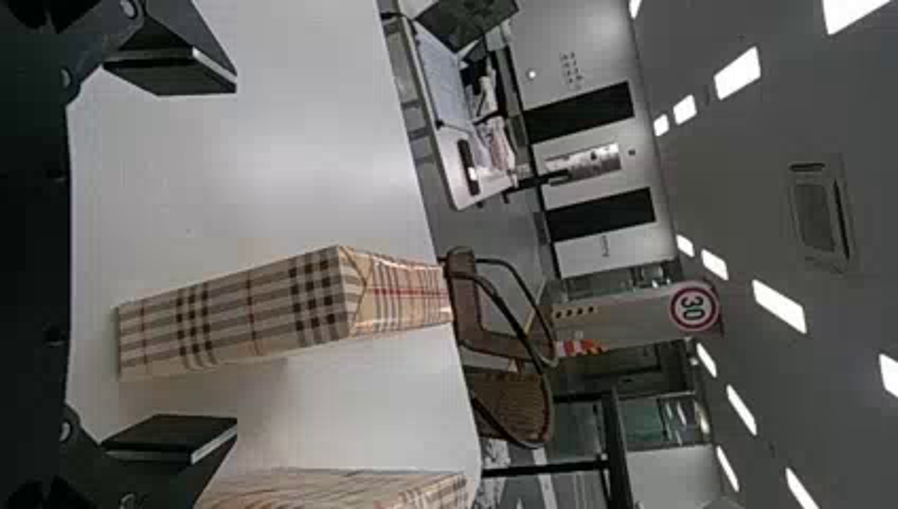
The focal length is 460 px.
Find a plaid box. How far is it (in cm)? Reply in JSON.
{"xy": [231, 319], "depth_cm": 15.9}
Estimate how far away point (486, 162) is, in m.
1.538
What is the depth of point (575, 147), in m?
9.530
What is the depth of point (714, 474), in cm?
857.6
